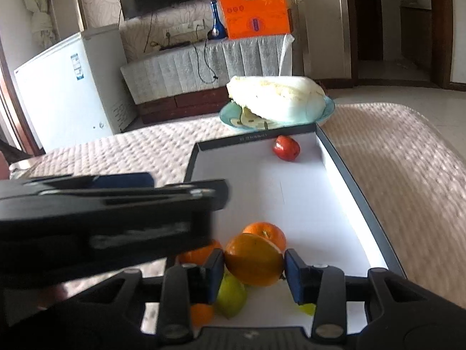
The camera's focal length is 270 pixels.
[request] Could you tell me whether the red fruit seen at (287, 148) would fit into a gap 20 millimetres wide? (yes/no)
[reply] no
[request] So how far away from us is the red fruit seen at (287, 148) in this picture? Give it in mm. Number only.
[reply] 343
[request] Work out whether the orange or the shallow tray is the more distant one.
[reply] shallow tray
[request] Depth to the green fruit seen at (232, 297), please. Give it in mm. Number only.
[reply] 186
